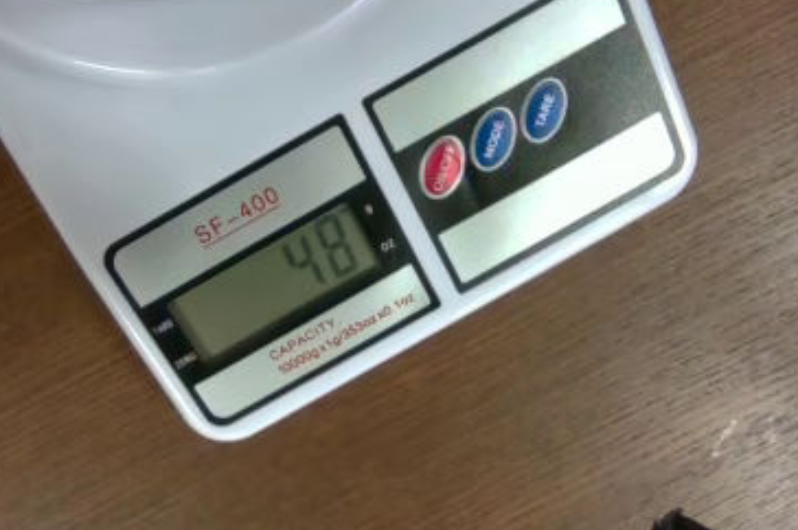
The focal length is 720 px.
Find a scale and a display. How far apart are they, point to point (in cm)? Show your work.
Scale: pixel (327, 132), depth ≈ 17.2 cm
Display: pixel (316, 259), depth ≈ 18.0 cm
Gap across the image ≈ 3.0 cm
Depth gap = 18.0 − 17.2 = 0.8 cm
Total distance = √(gap across the image² + depth gap²) = √(3.0² + 0.8²) = 3.1 cm
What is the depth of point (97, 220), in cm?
17.1
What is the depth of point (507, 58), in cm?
17.2
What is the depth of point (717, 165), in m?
0.201
